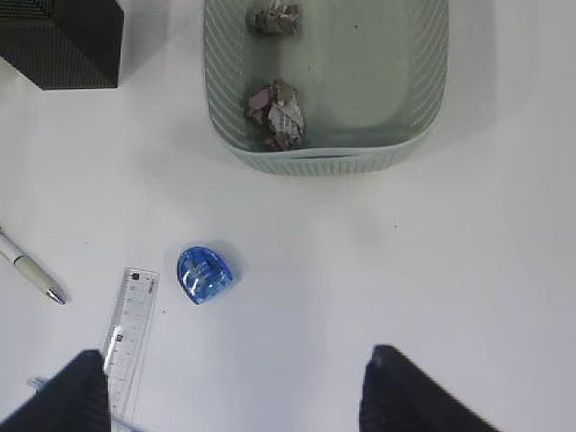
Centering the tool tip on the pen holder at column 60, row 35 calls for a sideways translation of 11.3 cm to the left.
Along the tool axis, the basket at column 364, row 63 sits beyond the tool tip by 36.1 cm.
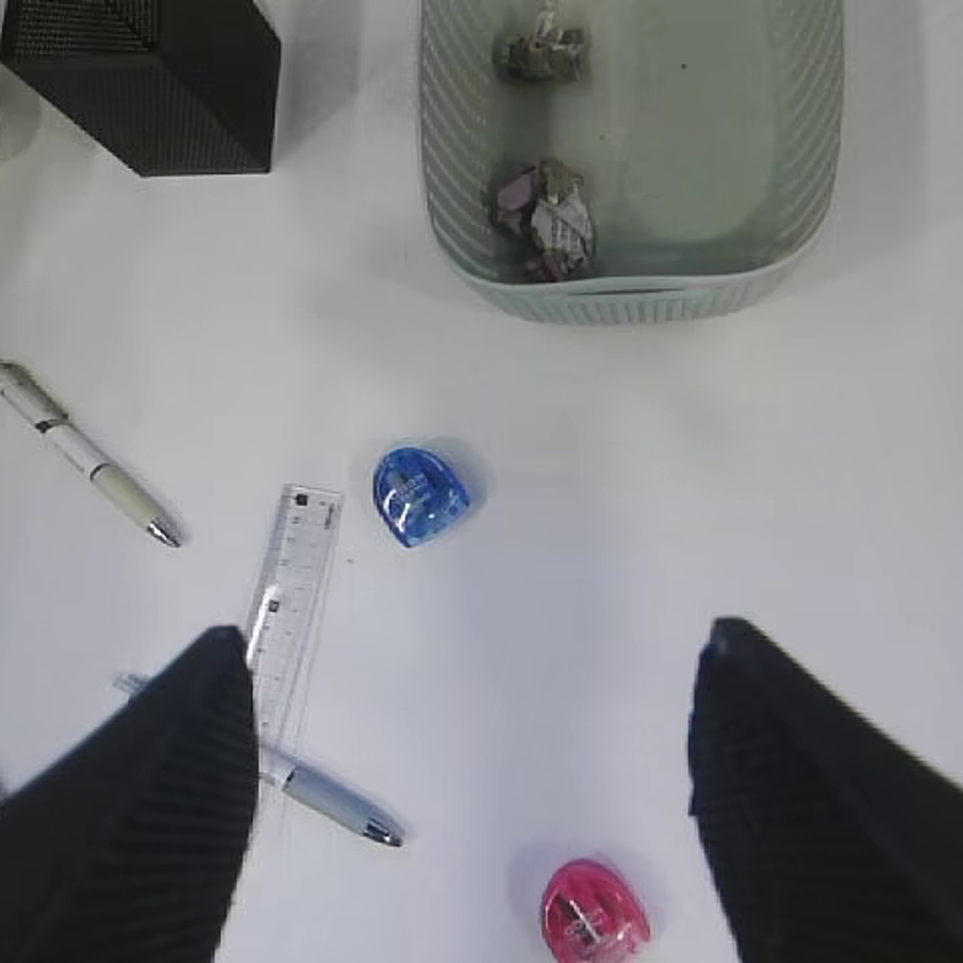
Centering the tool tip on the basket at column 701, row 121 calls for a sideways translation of 11.3 cm to the right.
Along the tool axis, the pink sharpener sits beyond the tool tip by 17.3 cm.
